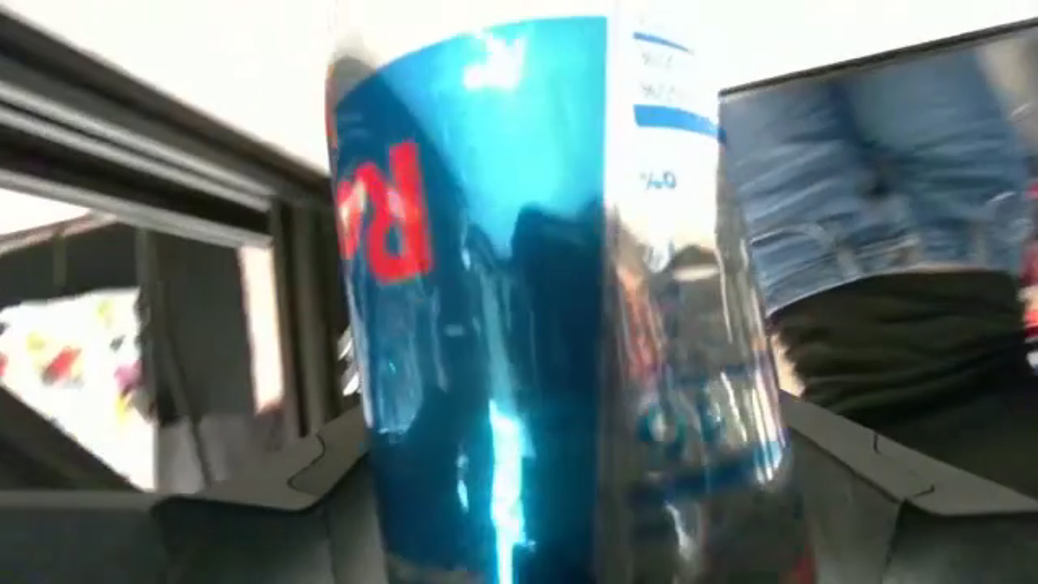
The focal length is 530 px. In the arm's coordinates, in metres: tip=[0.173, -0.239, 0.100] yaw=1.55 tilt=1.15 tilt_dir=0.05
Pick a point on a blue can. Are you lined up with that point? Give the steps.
Blue can: pixel (581, 448)
Going straight down, the gripper lands: above the picture
Error right in the picture ≈ -0.004 m
Error up in the picture ≈ 0.051 m (as if seen from straight overhead; perspective puts the point's pixel below the landing spot)
Picture right, in the arm's axes = (cos(yaw), sin(yaw)) = (cos(1.55), sin(1.55)) = (0.021, 1.000)
Picture up, in the arm's axes = (-sin(yaw), cos(yaw)) = (-1.000, 0.021)
Move = error right × picture right + error up × picture up = -0.004 × (0.021, 1.000) + 0.051 × (-1.000, 0.021) = (-0.051, -0.003) m
Target = tip + move = (0.173, -0.239) + (-0.051, -0.003) = (0.122, -0.242) m
Length of the move = √((-0.051)² + (-0.003)²) = 0.051 m
Lined up (within 0.02 m)? 0.051 ≥ 0.02, so no
